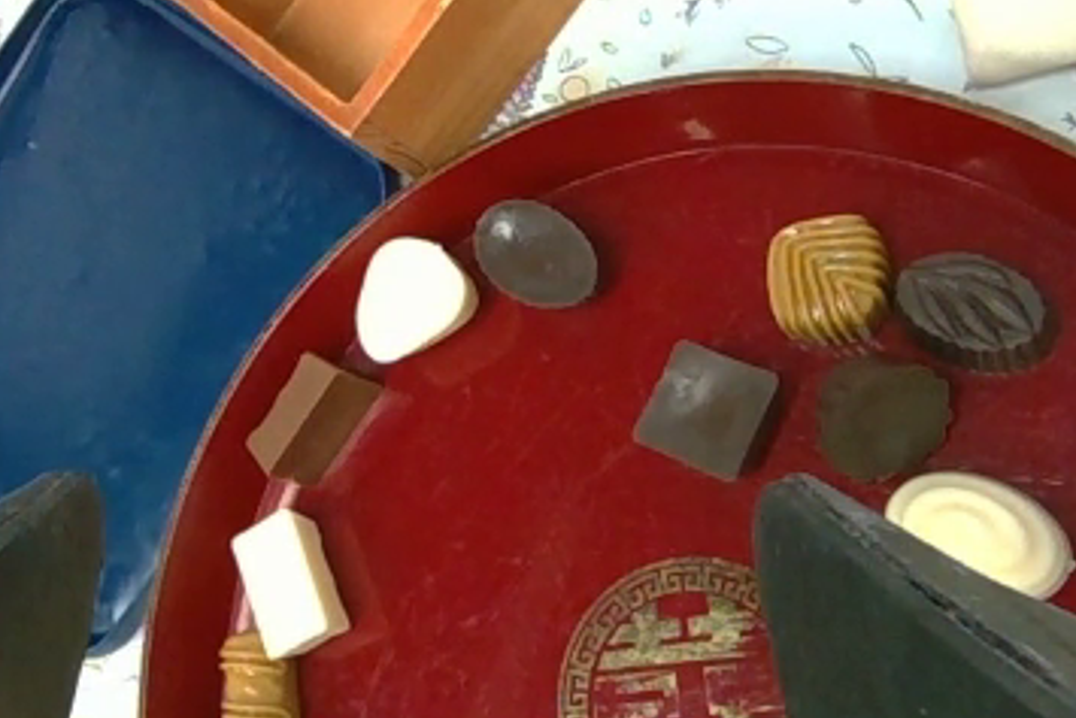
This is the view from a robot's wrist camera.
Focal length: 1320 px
Q1. Would a gripper starting at the right edge of the image have less or more risk of hitting the chocolate @ (971,310) than one at the left edge?
A1. More.

Q2. Should someone behind the camera, looking the same way, grab the chocolate @ (971,310) with their right or left hand to avoid reaching across their body?
A2. Right.

